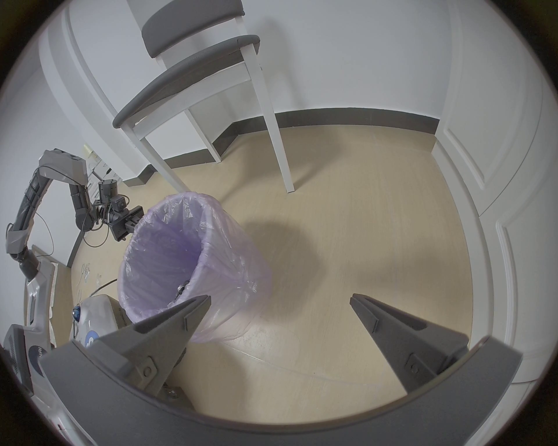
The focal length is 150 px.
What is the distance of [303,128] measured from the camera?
0.730m

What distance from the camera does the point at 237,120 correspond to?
0.800m

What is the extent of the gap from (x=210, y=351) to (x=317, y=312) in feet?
0.978

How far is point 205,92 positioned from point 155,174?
119.6 cm

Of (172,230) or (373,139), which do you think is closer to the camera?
(172,230)

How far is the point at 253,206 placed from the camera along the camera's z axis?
51.6 cm

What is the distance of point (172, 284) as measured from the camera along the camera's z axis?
25.8 cm

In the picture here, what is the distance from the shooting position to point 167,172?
363 millimetres

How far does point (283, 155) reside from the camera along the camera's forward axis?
387mm

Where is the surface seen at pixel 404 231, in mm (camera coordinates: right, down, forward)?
(341, 21, 337)

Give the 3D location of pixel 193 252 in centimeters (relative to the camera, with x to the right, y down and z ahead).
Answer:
(-19.8, 6.8, 32.1)

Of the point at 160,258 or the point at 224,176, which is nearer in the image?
the point at 160,258

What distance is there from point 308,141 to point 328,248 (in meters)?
0.523

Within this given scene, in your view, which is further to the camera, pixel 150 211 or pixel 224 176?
pixel 224 176

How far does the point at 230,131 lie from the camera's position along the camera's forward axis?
0.817m

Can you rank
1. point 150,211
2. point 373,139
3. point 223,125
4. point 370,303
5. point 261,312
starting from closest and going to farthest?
point 370,303 → point 150,211 → point 261,312 → point 373,139 → point 223,125

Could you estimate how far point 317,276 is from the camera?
346 millimetres

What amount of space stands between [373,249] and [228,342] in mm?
435

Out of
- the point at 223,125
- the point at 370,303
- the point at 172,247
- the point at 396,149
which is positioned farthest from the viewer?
the point at 223,125

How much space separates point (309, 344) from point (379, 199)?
0.436m

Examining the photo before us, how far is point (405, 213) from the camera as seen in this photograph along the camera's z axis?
35.8 centimetres

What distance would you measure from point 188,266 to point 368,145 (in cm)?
76.7

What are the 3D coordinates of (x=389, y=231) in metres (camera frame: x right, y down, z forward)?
(0.296, 0.021, 0.350)
